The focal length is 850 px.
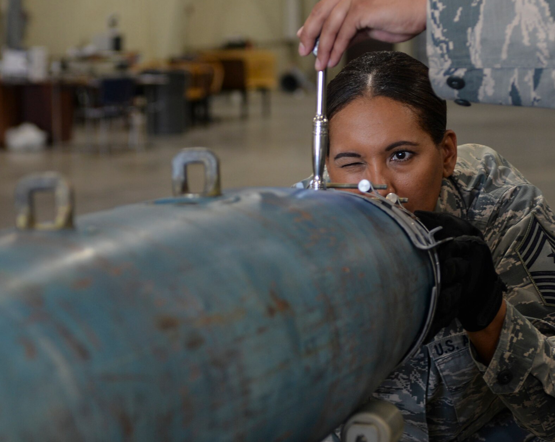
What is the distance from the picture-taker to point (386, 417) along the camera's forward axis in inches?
30.5

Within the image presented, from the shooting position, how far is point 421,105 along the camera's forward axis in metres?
1.41

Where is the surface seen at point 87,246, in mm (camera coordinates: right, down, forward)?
(-119, 16, 533)

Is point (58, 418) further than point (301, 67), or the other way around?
point (301, 67)

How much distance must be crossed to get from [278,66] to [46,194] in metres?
14.0

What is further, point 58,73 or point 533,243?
point 58,73

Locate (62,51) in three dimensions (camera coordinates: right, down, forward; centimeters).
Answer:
(-340, -270, 1342)

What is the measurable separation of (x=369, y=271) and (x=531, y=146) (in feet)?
27.7

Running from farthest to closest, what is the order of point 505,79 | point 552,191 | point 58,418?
point 552,191, point 505,79, point 58,418

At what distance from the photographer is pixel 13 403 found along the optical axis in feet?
1.40

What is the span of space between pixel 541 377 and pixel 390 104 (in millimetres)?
518

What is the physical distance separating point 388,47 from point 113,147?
9826 millimetres

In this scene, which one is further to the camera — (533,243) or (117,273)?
(533,243)

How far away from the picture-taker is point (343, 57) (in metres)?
21.8

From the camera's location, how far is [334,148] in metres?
1.40

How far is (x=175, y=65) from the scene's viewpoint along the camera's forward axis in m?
11.9

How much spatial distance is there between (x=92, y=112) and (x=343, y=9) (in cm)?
840

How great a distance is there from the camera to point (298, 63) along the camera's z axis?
20221 mm

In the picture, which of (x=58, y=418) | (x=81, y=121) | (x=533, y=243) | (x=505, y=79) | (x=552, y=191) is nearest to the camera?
(x=58, y=418)

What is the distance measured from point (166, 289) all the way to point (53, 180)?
11cm

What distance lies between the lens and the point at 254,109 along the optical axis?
1519cm

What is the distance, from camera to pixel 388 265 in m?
0.74

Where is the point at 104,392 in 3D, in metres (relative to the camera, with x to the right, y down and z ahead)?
(-0.09, 0.09, 0.46)
